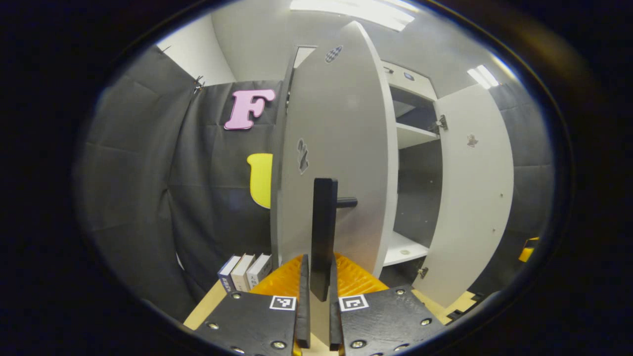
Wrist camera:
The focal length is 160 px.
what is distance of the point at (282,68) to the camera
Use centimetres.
178.0 centimetres
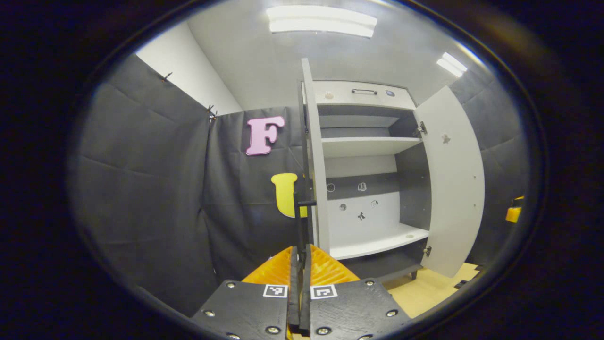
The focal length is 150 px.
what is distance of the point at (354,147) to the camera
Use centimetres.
59.6 centimetres
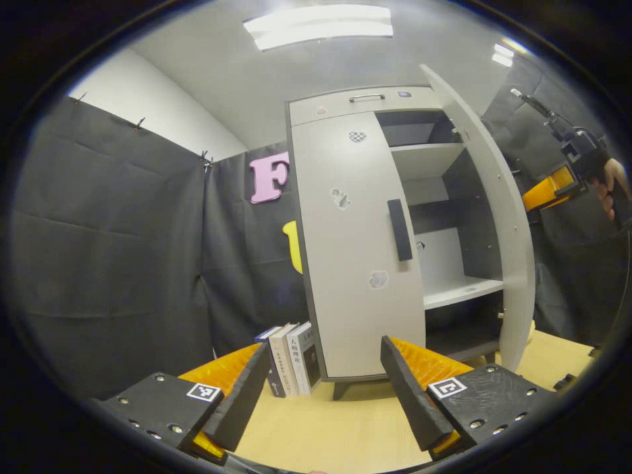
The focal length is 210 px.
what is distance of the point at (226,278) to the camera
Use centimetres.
111.5 centimetres
